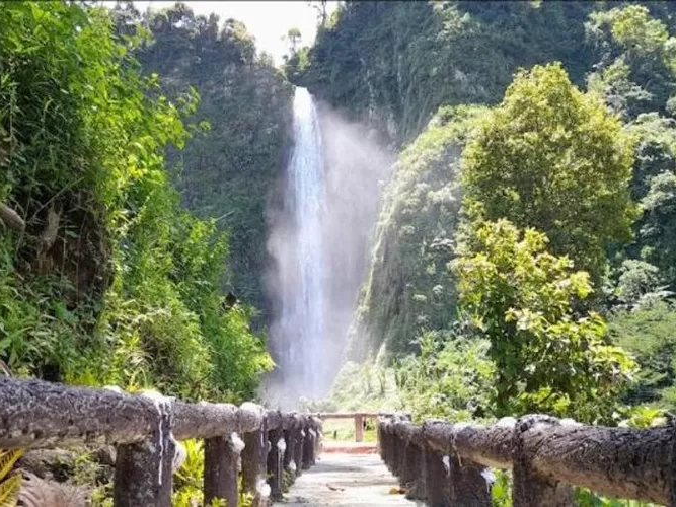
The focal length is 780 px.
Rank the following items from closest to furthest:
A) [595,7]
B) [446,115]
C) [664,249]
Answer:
[664,249] < [446,115] < [595,7]

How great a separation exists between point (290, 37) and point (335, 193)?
22.0 metres

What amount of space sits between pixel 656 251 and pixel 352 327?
16624 mm

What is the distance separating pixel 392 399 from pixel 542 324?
64.6ft

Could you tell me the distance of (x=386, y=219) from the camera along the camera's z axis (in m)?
35.9

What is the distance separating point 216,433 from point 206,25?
178ft

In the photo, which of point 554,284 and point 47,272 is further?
point 554,284

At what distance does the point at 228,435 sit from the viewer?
3784 millimetres

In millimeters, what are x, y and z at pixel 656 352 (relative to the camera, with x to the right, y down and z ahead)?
(5557, 1725, 13546)

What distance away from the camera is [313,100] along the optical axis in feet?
160

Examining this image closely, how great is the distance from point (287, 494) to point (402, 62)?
40471 mm

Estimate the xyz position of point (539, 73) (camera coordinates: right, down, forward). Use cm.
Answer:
(485, -432, 1866)

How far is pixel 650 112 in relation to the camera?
105ft

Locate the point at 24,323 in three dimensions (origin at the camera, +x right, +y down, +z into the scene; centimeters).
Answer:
(-125, 28, 311)

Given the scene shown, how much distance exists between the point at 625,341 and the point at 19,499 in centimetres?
1362

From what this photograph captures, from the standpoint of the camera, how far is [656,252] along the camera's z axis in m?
23.3

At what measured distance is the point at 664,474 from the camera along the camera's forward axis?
4.32ft

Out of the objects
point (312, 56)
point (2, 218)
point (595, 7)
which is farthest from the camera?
point (312, 56)

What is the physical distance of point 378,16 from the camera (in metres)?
51.5

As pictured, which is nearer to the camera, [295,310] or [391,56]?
[295,310]

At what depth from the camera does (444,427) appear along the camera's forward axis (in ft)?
15.1

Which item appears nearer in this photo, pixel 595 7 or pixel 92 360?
pixel 92 360

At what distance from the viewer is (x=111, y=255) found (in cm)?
425
